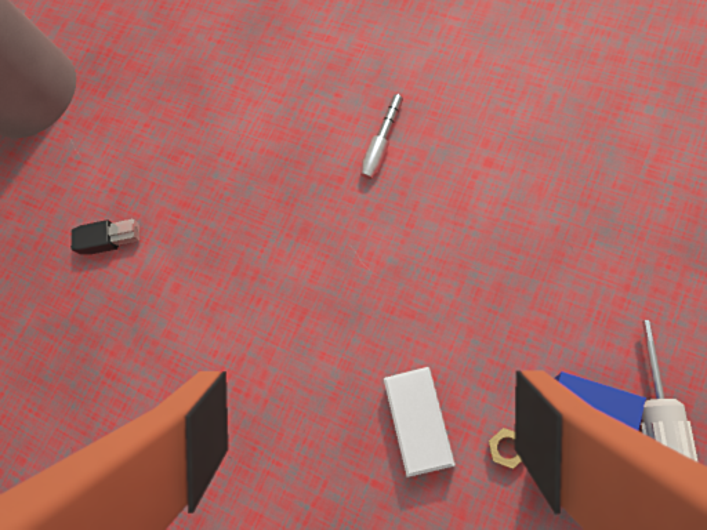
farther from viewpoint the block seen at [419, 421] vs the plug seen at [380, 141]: the plug
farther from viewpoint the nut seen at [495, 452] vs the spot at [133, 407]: the spot at [133, 407]
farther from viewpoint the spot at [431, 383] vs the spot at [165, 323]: the spot at [165, 323]
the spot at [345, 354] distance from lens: 32 cm
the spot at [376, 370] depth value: 32 cm
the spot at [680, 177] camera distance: 32 cm
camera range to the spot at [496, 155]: 34 cm
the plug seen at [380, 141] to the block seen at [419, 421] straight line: 15 cm
